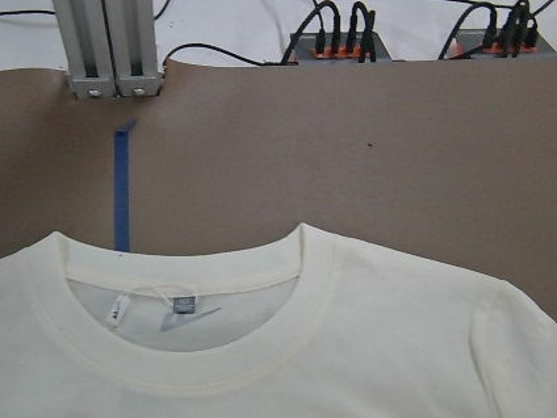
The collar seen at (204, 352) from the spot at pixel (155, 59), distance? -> 203 mm
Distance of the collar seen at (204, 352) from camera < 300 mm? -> nope
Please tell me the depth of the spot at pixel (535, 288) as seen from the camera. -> 427 mm
